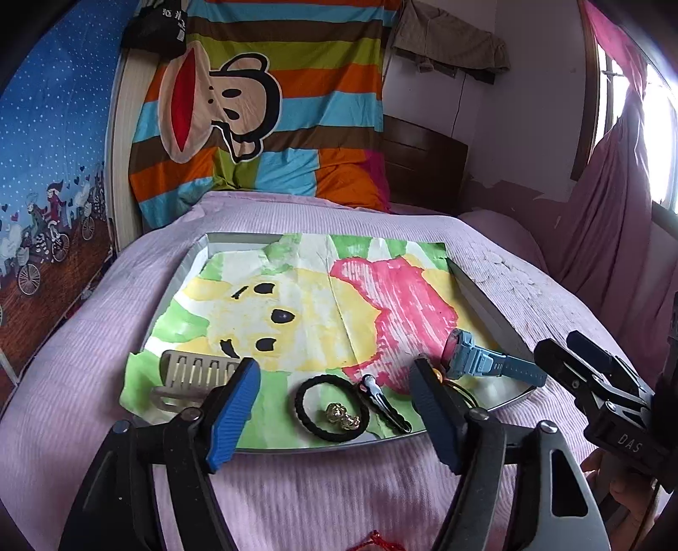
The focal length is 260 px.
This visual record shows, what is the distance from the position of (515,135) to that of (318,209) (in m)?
1.433

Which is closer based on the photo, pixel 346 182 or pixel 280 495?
pixel 280 495

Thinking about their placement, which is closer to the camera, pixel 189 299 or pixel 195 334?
pixel 195 334

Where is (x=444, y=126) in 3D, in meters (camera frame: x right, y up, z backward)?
(0.709, 1.100, -1.324)

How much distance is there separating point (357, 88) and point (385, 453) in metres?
1.552

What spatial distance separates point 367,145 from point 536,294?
3.960 feet

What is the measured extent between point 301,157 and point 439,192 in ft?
3.140

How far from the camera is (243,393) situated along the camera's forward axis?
0.090m

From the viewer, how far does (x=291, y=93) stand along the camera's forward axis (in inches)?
41.85

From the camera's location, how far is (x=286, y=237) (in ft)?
1.040

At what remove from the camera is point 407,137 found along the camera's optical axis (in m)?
1.348

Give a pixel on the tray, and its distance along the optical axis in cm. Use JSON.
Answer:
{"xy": [485, 311], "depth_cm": 29.5}

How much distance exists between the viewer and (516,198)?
107.7cm

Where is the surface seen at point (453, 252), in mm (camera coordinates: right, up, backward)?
(200, 72, -407)

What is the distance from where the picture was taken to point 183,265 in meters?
0.234

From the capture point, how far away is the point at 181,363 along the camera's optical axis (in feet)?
0.412

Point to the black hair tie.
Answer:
[331, 407]

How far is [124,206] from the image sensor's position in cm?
89.6

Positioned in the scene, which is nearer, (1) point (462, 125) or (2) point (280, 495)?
(2) point (280, 495)
